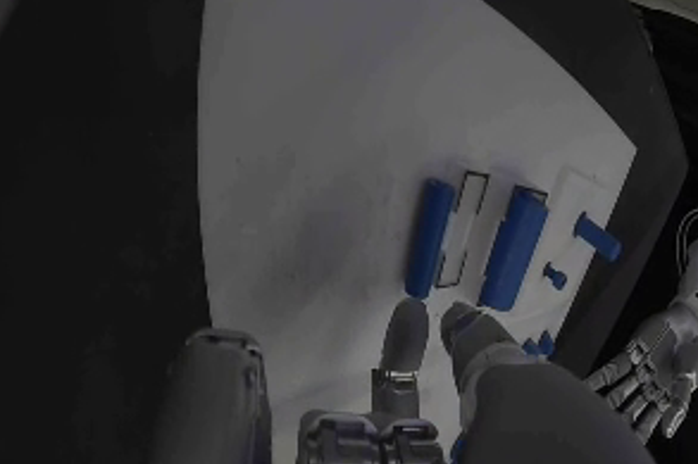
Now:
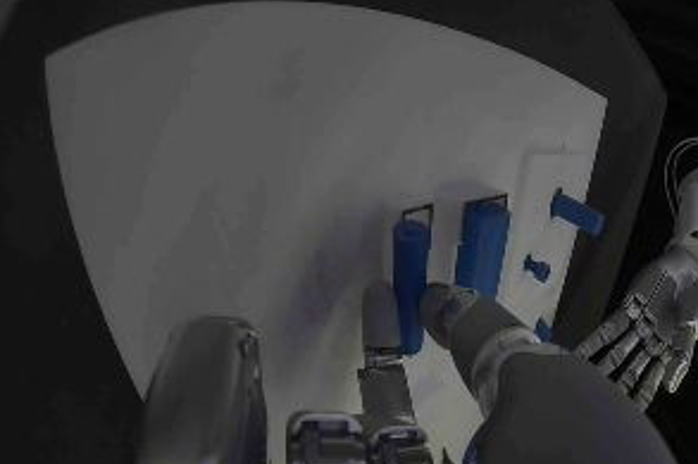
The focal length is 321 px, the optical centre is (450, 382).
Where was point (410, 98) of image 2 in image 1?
[487, 83]
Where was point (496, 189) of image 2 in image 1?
[539, 186]
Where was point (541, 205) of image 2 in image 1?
[568, 221]
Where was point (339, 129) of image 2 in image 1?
[430, 83]
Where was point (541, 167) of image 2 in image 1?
[575, 186]
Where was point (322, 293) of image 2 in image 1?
[383, 217]
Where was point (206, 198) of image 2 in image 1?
[317, 85]
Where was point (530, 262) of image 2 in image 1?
[549, 270]
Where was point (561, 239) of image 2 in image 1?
[579, 257]
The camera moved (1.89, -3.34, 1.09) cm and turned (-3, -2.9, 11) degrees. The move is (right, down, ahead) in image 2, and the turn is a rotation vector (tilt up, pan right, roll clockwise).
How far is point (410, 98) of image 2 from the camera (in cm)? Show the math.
Same point in image 1: (487, 83)
Lens distortion: too large to triangulate
Estimated depth ≈ 12.2 cm
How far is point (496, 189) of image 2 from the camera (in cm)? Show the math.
Same point in image 1: (539, 186)
Lens distortion: too large to triangulate
Estimated depth ≈ 19.4 cm
